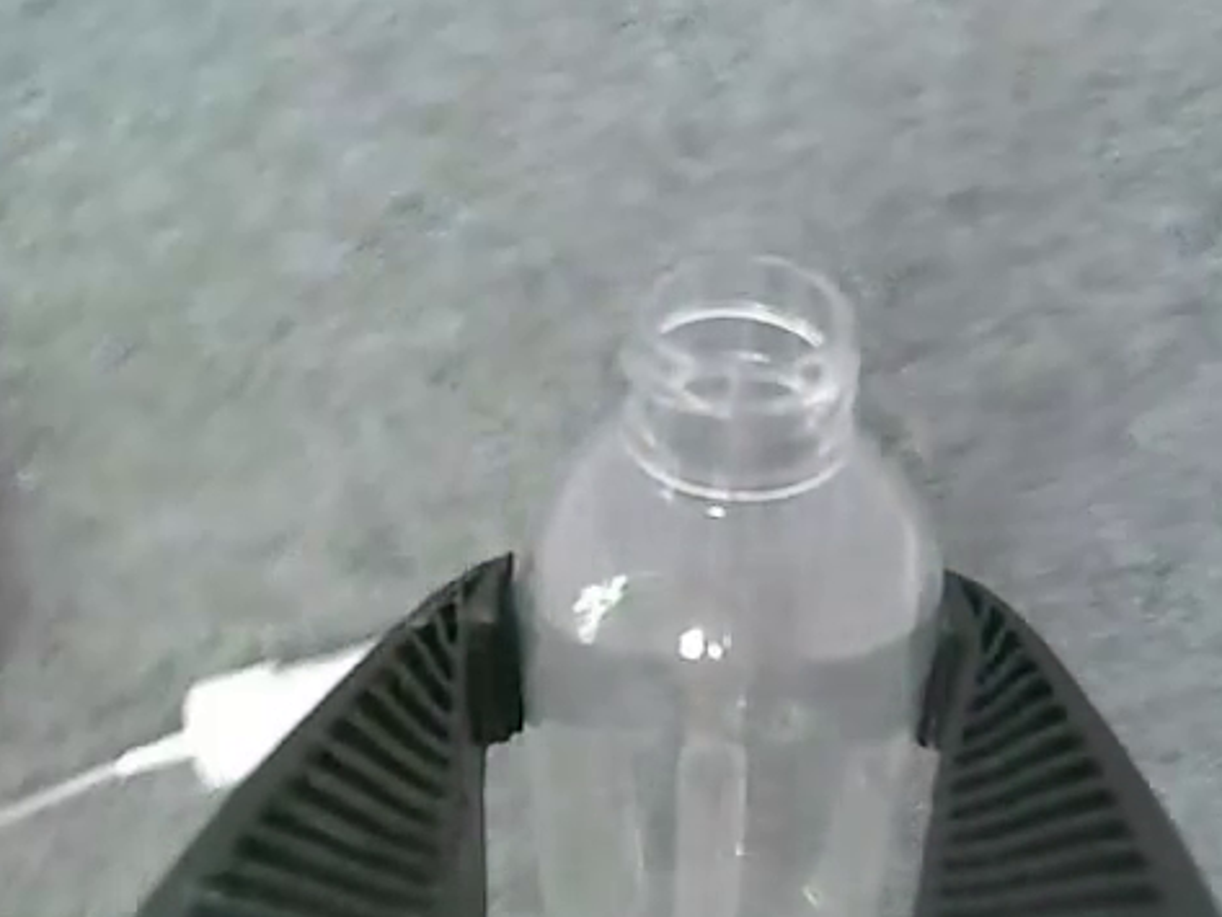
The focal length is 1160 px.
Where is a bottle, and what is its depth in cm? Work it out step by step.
Pixel: (729, 585)
Endpoints: (528, 647), (931, 647)
Apparent span = 931 - 528 = 403 px
True span: about 4.3 cm
Distance from the camera = focal length * true span / apparent span = 1160 * 4.3 / 403 = 12.4 cm
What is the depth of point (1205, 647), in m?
0.282
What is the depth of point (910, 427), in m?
0.297
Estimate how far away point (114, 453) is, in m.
0.290
